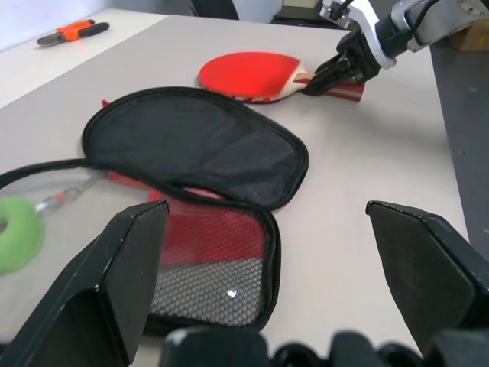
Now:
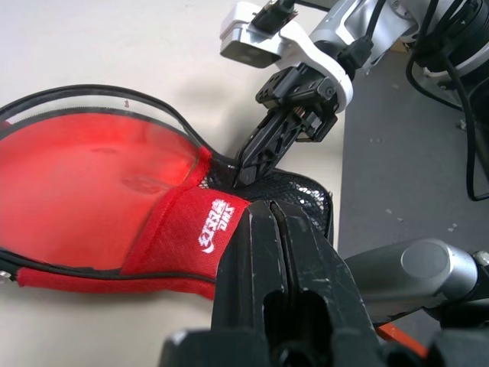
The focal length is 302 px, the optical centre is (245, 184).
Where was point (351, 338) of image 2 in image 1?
on the gripper
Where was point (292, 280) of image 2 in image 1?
on the gripper
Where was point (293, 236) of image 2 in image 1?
on the gripper
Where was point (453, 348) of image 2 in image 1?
on the gripper
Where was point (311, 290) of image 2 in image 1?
on the gripper
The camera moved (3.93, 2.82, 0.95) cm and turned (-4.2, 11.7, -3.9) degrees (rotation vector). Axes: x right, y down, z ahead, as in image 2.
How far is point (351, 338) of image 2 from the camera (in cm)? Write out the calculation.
Match in image 1: it moves with the camera, so can't triangulate
Estimated depth: about 5.5 cm
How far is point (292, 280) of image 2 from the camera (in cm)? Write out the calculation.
Match in image 1: it moves with the camera, so can't triangulate
Estimated depth: about 6.1 cm
